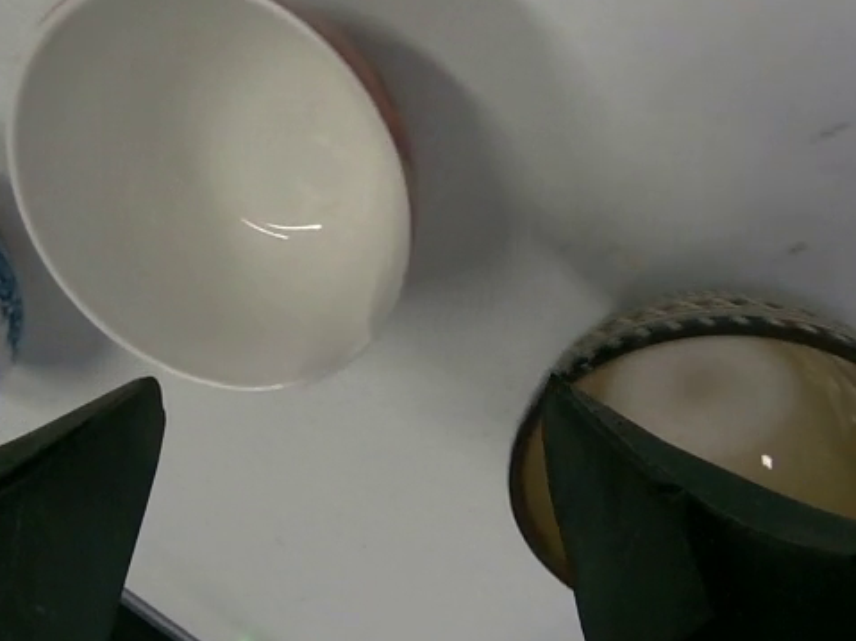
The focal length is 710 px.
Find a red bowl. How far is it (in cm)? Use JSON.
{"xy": [208, 179], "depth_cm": 24.8}
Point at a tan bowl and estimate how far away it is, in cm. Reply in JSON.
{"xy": [735, 422], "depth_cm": 21.9}
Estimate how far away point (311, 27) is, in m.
0.158
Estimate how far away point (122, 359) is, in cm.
30.9
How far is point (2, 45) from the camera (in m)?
0.247
